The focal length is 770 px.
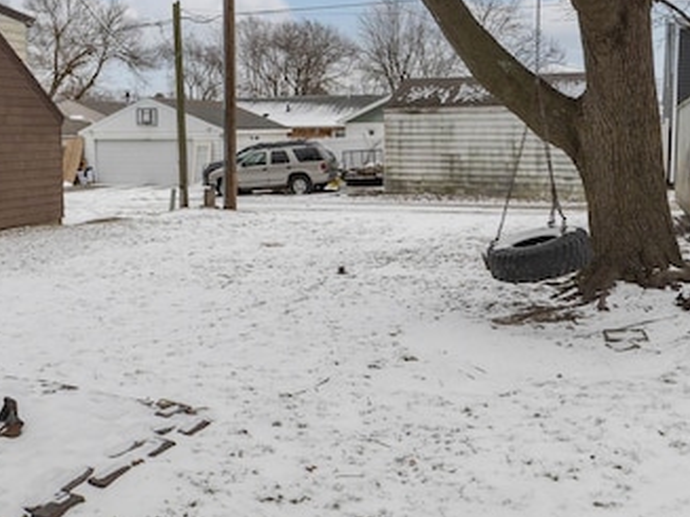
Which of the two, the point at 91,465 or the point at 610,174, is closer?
the point at 91,465

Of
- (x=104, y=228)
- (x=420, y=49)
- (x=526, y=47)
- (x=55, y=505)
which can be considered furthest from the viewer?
(x=420, y=49)

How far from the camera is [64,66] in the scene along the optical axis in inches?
1536

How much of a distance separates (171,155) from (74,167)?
14.7 ft

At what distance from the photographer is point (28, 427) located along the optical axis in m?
3.91

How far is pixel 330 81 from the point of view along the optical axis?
5667 cm

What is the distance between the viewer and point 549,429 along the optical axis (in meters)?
4.14

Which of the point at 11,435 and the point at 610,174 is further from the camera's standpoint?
the point at 610,174

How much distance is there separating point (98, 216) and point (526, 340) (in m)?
13.5

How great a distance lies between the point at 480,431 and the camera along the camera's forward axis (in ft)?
13.5

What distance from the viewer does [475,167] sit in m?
21.7

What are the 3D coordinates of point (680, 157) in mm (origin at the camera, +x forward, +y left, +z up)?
(12588, -5165, 1606)

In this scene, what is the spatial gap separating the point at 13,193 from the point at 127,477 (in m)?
11.5

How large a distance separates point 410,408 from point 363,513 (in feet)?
4.16

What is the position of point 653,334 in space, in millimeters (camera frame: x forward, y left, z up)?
(5650, -2100, -508)

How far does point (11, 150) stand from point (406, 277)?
346 inches

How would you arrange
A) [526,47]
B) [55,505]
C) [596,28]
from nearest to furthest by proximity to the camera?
[55,505] → [596,28] → [526,47]

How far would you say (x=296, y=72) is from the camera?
55995 millimetres

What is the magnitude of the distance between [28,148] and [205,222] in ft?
12.0

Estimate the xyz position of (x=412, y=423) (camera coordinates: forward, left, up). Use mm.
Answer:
(4229, -345, -866)

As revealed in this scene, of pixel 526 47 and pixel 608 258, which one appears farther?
pixel 526 47

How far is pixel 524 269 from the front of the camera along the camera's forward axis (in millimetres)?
5725

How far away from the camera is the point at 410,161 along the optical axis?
22.2m
